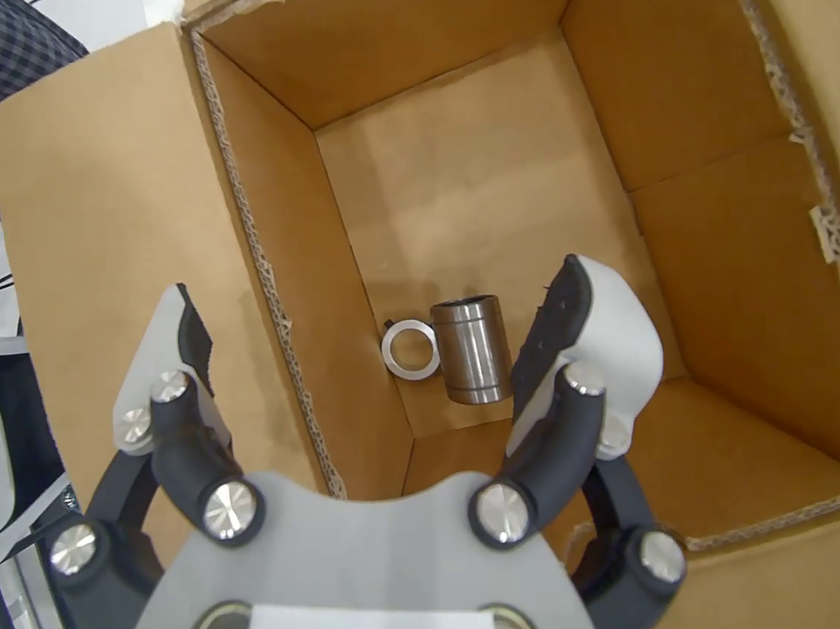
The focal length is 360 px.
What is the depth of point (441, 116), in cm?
29.2
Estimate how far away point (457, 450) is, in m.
0.268
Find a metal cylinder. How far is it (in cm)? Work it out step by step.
Pixel: (472, 352)
Opposite edges: (462, 298), (484, 403)
Span in pixels = sqrt((484 - 462)^2 + (403 - 298)^2) = 107 px
Actual span ≈ 7.3 cm
Depth = focal length * actual span / span in pixels = 360 * 7.3 / 107 = 24.6 cm
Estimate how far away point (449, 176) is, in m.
0.293
